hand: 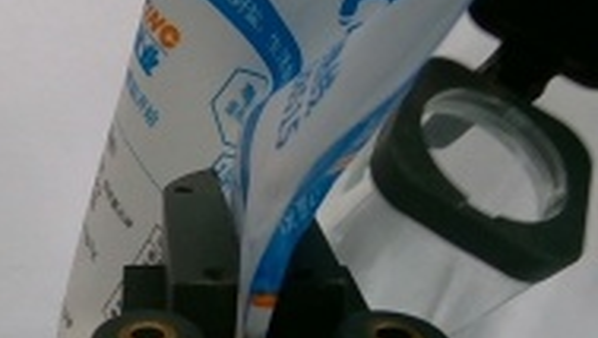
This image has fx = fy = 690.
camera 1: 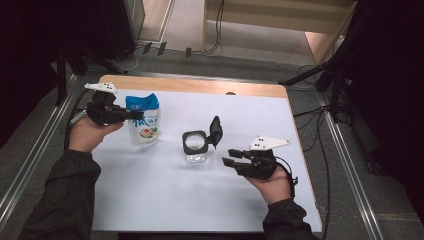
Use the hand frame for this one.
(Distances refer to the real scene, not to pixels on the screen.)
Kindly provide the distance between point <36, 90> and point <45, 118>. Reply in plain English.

Looks like 1.7 centimetres.

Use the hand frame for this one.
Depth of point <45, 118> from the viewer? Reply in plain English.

28.3 centimetres.

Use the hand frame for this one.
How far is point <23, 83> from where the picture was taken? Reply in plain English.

I'd estimate 28.9 centimetres.

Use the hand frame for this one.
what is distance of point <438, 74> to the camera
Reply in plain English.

The camera is 26.8 centimetres from point <438, 74>.

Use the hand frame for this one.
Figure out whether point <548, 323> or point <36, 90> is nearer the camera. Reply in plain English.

The closer one is point <36, 90>.

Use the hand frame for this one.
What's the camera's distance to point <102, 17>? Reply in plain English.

About 33.4 centimetres.

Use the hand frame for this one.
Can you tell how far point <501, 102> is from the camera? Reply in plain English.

About 27.6 centimetres.

